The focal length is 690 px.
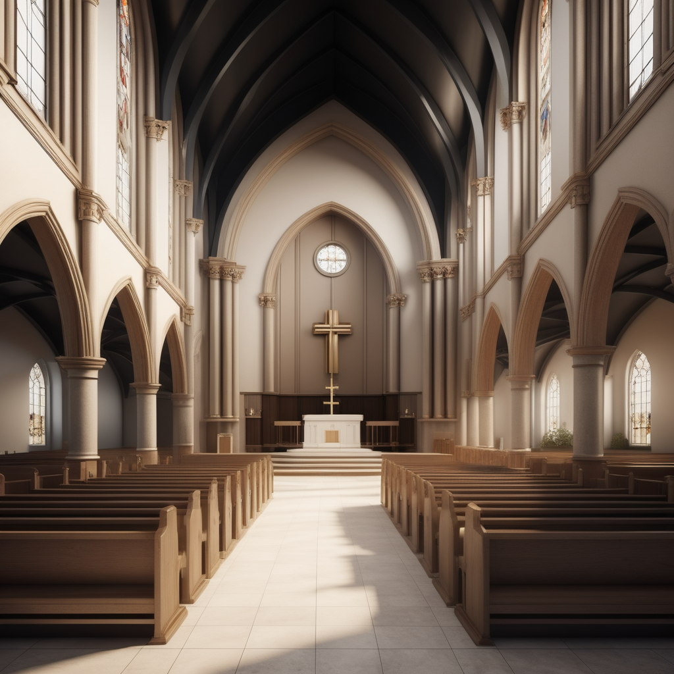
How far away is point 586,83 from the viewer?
38.1ft

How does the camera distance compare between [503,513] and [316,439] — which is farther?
[316,439]

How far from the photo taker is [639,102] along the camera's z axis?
362 inches

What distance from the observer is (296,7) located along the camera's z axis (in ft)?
66.5

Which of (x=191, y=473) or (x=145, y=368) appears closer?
(x=191, y=473)

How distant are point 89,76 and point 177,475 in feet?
22.4

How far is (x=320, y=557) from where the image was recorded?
25.4 ft

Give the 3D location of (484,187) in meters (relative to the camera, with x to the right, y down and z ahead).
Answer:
(4.20, -4.25, 19.70)

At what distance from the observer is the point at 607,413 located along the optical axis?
23.6 metres

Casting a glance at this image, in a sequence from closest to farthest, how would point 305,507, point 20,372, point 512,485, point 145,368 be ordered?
point 512,485 → point 305,507 → point 145,368 → point 20,372

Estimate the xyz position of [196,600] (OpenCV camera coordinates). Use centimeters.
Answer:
(-120, 226, 591)

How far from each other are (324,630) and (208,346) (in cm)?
2037

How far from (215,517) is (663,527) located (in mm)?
4263

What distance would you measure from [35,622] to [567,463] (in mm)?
8453

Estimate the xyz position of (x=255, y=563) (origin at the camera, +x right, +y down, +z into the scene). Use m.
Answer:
(-0.88, 2.45, 7.48)

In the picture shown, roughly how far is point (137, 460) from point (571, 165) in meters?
9.58

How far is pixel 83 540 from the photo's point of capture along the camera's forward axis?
4.91 m

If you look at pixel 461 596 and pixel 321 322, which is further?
pixel 321 322

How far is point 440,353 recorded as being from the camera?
2470cm

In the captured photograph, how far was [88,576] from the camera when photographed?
5.02m

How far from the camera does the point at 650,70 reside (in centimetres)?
976

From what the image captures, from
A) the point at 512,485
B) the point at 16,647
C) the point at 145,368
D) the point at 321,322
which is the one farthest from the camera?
the point at 321,322

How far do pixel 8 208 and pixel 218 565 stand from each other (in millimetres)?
5041
